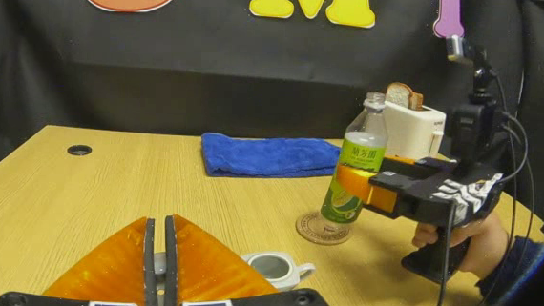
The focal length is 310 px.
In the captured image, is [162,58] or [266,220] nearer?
[266,220]

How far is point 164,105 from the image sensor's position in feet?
2.200

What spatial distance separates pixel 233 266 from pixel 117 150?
0.553m

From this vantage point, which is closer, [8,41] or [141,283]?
[141,283]

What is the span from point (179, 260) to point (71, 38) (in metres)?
0.706

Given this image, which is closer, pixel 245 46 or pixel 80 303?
pixel 80 303

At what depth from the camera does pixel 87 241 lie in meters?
0.305

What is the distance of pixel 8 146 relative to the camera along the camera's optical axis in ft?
1.947

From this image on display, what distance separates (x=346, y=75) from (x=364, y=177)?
0.468m

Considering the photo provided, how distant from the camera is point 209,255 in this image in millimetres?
113

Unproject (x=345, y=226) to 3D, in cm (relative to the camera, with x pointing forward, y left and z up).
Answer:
(44.8, -11.9, -12.7)

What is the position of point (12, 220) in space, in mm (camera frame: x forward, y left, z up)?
(279, 312, -120)

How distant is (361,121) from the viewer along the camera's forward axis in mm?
359

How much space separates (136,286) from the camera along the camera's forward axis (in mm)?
86

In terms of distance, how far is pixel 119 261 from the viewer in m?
0.099

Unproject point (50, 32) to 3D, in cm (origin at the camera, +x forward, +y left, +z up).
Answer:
(52.1, 50.9, 31.8)

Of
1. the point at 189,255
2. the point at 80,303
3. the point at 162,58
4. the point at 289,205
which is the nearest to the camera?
the point at 80,303

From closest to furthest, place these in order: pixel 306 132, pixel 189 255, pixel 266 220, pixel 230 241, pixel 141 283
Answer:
pixel 141 283, pixel 189 255, pixel 230 241, pixel 266 220, pixel 306 132

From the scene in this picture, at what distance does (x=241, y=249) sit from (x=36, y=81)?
2.177 feet

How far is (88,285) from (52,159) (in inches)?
20.15

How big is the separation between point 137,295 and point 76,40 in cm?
71.6

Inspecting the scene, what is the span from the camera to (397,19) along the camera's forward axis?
695 millimetres

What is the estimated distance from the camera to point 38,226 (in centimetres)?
29.2
